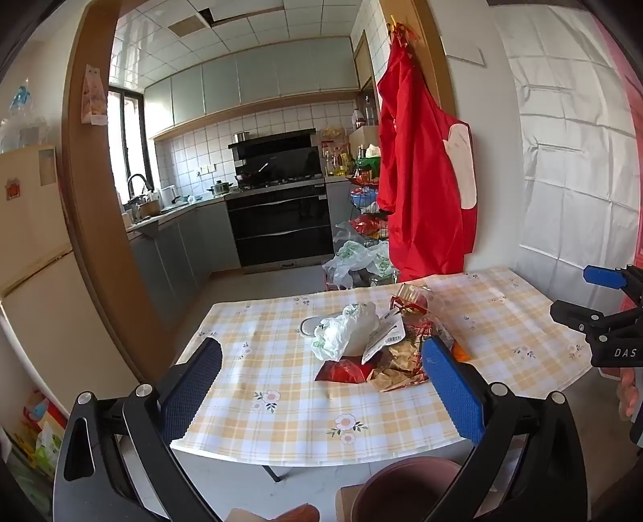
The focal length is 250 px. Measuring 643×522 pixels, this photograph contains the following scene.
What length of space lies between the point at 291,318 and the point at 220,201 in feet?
5.519

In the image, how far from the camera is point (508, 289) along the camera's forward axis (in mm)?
677

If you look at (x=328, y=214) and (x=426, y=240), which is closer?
(x=426, y=240)

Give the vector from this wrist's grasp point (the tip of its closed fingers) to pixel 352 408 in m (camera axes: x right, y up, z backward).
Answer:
(0.064, -0.242, -0.292)

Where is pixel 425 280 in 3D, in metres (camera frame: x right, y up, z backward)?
(0.379, -0.048, -0.830)

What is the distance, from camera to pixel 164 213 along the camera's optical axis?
1841mm

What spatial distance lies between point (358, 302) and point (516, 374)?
0.524 m

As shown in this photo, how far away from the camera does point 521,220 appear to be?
2.450 ft

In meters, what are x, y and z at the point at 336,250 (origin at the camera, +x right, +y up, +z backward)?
(0.134, 0.132, -1.975)

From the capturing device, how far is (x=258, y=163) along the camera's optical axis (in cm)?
234.1

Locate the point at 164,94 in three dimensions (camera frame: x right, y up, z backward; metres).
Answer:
(-1.642, 1.818, -1.735)

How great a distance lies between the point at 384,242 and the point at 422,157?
850 mm

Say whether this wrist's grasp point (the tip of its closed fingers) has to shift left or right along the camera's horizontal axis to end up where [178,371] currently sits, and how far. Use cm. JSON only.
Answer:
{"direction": "left", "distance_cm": 5.6}

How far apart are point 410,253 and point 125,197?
240.8 centimetres

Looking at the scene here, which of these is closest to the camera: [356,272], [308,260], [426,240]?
[426,240]

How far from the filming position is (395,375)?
424 mm

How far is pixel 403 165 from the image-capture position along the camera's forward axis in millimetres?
701

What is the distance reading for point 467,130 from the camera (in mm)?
578

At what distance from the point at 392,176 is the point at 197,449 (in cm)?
96.7

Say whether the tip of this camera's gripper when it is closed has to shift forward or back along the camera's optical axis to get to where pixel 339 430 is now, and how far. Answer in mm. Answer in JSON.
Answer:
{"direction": "forward", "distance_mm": 250}

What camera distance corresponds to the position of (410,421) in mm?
372

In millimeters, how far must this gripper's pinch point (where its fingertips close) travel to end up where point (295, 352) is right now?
509

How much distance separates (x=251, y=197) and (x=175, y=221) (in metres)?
0.693

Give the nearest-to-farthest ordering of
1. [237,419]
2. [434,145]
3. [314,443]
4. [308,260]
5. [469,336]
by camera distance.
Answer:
[314,443] → [237,419] → [469,336] → [434,145] → [308,260]

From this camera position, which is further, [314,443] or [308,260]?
[308,260]

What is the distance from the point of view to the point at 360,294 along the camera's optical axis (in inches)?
32.31
